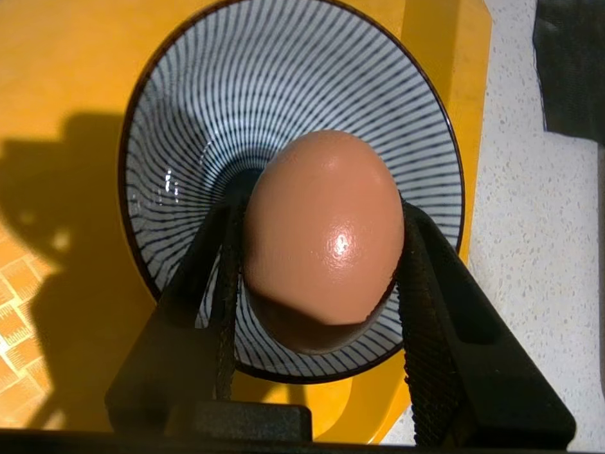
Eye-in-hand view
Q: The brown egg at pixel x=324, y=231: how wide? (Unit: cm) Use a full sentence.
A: To fit around the brown egg at pixel x=324, y=231, the fingers should spread 4 cm.
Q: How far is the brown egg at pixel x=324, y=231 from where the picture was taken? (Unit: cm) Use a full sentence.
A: Relative to the camera, the brown egg at pixel x=324, y=231 sits at a depth of 10 cm.
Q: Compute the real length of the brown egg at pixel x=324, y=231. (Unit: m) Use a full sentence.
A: The real-world length of the brown egg at pixel x=324, y=231 comes to approximately 0.06 m.
